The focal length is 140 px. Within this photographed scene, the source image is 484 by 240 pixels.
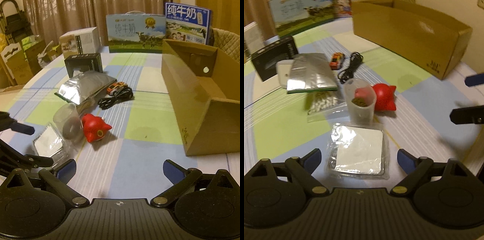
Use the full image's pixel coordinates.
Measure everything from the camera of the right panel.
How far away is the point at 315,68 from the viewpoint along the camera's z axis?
0.230 metres

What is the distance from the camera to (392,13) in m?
0.256

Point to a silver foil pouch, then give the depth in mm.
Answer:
[310,73], 220 mm

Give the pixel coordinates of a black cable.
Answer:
[351, 67]

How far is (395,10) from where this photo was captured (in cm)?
24.3

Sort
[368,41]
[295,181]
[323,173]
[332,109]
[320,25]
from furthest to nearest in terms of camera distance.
[320,25] > [368,41] > [332,109] > [323,173] > [295,181]

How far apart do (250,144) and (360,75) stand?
0.886ft

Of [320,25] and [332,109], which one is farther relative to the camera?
[320,25]

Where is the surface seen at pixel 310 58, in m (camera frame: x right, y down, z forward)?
(-0.109, -0.128, 0.250)

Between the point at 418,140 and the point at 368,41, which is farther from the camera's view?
the point at 368,41

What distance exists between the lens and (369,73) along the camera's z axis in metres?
0.295

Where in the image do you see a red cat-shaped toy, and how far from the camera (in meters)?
(386, 97), 0.210 meters

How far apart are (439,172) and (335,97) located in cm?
20.4

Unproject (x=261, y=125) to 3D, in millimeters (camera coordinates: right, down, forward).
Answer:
(-201, 11, 218)

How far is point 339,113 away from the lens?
23.1 cm

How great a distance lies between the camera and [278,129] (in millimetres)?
214

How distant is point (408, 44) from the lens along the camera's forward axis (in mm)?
292

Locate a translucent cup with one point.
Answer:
(360,100)

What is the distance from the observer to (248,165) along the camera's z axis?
170 millimetres

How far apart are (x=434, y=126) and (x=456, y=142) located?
0.168 ft

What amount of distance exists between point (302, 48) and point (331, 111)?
0.301 metres

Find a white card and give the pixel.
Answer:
[359, 149]

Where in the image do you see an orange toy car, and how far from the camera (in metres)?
(336, 61), 0.304 metres
